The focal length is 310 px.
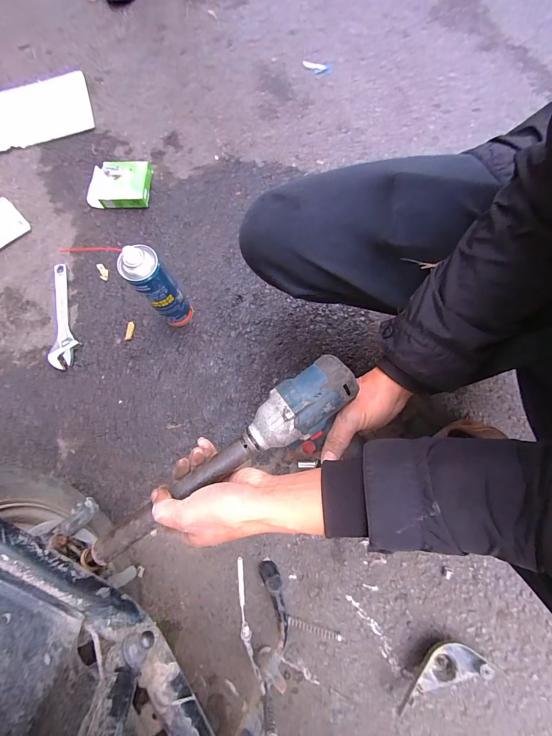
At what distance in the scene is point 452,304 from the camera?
318 millimetres

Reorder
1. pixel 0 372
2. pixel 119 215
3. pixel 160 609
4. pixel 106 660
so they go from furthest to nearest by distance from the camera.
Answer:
pixel 119 215 → pixel 0 372 → pixel 160 609 → pixel 106 660

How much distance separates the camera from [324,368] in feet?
1.093

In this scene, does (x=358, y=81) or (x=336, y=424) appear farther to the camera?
(x=358, y=81)

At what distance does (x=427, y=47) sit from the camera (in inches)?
32.09

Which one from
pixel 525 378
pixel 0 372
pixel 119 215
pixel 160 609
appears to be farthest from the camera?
pixel 119 215

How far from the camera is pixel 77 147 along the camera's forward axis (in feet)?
2.498

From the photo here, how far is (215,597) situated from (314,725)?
0.243 m

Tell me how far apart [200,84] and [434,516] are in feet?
3.552

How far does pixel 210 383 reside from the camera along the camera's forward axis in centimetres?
63.1

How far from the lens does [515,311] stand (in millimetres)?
306

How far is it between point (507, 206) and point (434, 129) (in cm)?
68.7

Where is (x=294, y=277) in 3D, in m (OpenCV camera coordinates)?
(0.023, -0.114, 0.390)

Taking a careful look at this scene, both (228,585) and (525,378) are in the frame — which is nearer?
(525,378)

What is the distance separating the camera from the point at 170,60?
83.4 centimetres

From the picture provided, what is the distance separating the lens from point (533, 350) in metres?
0.314

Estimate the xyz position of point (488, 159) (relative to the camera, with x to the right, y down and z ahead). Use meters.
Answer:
(0.231, -0.227, 0.335)

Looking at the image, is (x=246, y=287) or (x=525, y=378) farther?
(x=246, y=287)

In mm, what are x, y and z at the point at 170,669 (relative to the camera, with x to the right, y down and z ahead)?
(-105, 298, 304)

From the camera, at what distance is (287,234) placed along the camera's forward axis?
14.36 inches

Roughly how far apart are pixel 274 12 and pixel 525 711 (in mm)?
1640

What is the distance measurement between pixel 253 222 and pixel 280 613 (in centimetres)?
58.8

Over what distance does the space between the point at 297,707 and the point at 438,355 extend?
61.1 cm
